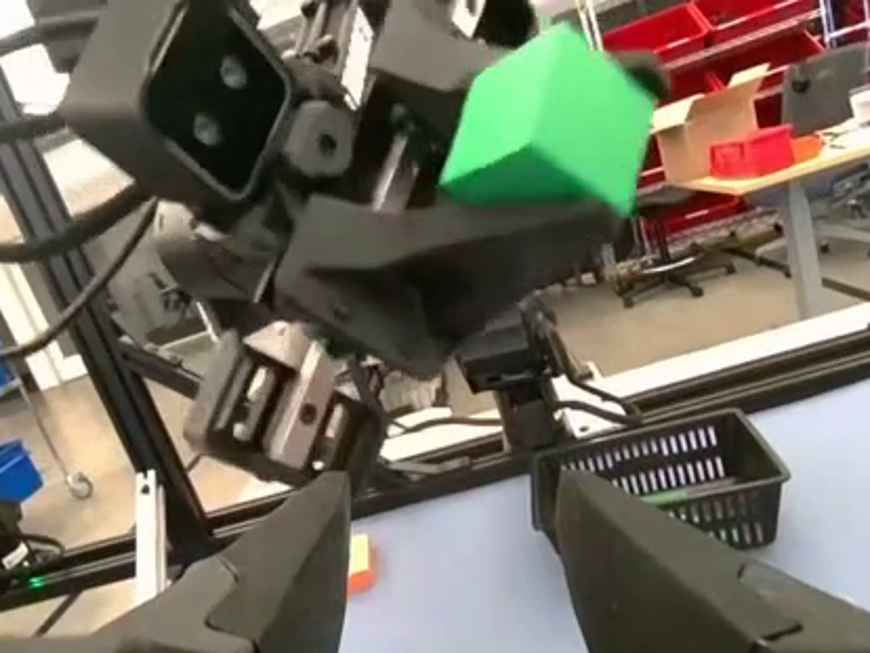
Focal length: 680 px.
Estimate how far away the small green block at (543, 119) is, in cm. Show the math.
Actual size ≈ 3.8 cm
Endpoints: (466, 103), (646, 142)
Size in pixels = √((646 − 466)² + (142 − 103)²) = 184 px
Distance = focal length × actual size ÷ size in pixels = 680 × 3.8 ÷ 184 = 14.0 cm
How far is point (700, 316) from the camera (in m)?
3.176
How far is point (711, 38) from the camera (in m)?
3.567
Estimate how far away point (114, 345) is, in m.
0.605
